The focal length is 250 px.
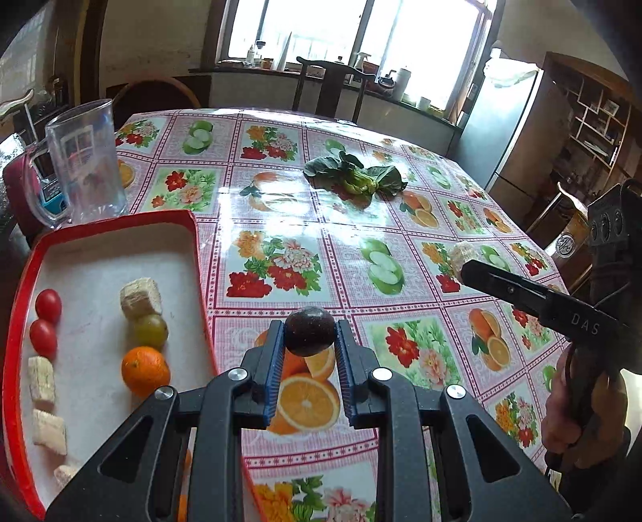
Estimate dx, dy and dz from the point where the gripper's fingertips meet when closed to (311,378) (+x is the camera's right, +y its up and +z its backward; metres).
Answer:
(0.003, -0.054, -0.046)

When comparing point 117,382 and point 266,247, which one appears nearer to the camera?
point 117,382

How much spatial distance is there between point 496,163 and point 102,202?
173.1 centimetres

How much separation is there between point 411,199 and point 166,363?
16.82 inches

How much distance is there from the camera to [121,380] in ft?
0.43

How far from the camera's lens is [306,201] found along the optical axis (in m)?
0.33

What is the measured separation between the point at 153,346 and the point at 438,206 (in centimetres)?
47.8

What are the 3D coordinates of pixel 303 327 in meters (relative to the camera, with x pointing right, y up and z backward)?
(-0.002, -0.029, -0.111)

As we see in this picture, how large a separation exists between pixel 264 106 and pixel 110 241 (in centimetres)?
143.1

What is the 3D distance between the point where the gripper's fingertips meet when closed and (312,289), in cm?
10.7

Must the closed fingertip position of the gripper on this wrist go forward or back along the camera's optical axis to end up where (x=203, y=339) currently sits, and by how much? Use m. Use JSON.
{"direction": "forward", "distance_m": 0.045}

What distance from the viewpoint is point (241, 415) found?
6.6 cm

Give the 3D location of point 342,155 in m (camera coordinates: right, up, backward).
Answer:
(0.056, 0.181, -0.382)

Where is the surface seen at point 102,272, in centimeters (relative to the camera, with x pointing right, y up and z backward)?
(-20.5, -0.9, -18.4)

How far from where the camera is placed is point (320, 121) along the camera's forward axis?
18.28 inches

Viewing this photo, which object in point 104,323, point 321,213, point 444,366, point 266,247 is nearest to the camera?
point 104,323

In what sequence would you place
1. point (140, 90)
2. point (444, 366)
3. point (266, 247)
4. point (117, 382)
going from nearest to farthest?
point (117, 382), point (444, 366), point (266, 247), point (140, 90)

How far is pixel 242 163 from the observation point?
0.35 m

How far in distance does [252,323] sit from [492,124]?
180.3 centimetres

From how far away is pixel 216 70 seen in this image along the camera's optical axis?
1074 mm

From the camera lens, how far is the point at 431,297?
26.5cm

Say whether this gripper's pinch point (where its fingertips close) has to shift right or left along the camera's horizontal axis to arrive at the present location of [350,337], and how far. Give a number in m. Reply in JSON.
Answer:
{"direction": "right", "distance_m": 0.018}

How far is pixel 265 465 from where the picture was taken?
12.4 centimetres

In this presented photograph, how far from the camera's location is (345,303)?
234 mm

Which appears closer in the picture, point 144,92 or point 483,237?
point 483,237

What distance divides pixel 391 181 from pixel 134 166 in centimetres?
42.0

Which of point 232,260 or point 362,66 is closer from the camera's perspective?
point 232,260
